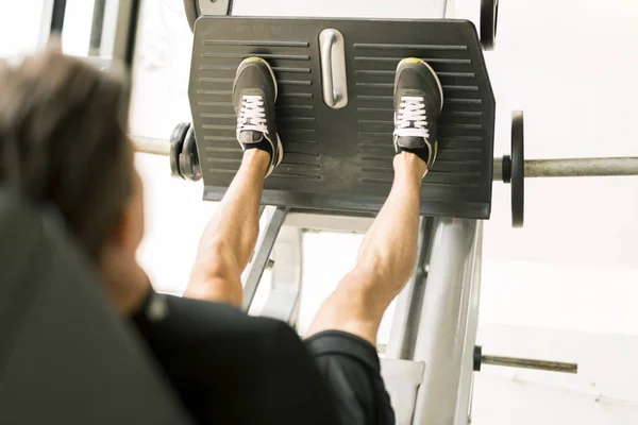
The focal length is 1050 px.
(1) Tell me how long the black weight plate at [518, 169] is, end to end. Tell me briefly.
Solution: Around 0.28 meters, longest side.
(2) Tell me how long the black and white sneaker at [257, 108] is, end to end. Tell me briefly.
Solution: Around 0.29 meters, longest side.
(3) Any idea how far the black and white sneaker at [257, 108] is from the black weight plate at [518, 169]? Answer in a sentence.
Solution: I get 0.64 meters.
